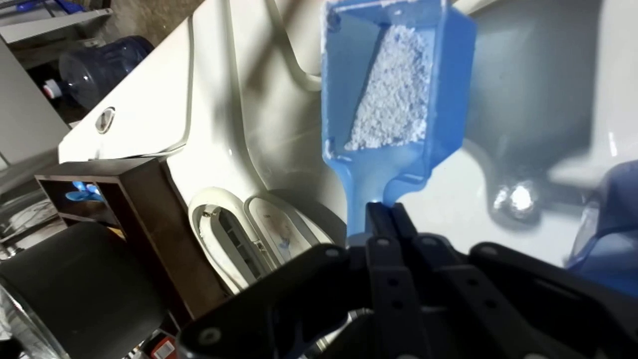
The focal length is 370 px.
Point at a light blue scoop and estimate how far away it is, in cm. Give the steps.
Position in the image: (451, 94)
Opposite edges: (321, 118), (465, 118)
Apparent size = 465 − 321 = 144 px
True size ≈ 6.6 cm
Distance from the camera = focal length × true size ÷ apparent size = 370 × 6.6 ÷ 144 = 17.0 cm
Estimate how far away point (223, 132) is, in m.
0.36
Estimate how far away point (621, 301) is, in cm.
9.5
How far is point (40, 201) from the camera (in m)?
1.44
